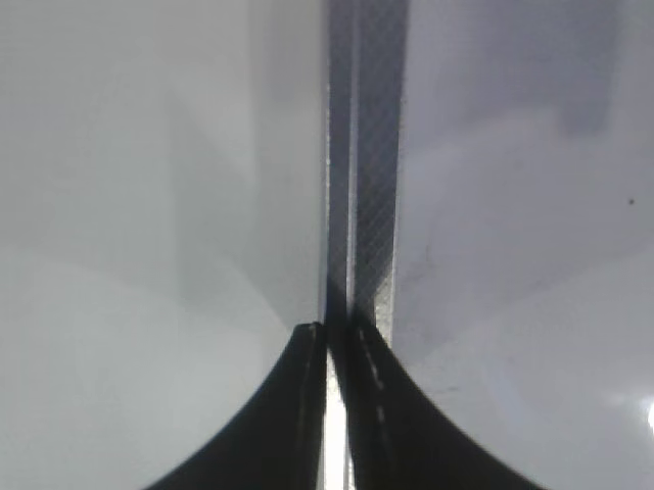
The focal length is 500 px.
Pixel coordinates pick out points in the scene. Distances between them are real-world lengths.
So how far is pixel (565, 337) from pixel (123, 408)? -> 12.4 cm
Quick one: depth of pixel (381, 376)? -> 9.1 cm
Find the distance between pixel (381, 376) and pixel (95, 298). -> 8.1 cm
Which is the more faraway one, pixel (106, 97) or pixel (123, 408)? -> pixel (123, 408)
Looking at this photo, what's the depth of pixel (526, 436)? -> 14.7 cm
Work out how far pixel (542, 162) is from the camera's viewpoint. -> 12.3 cm
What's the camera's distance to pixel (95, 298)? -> 13.1 cm
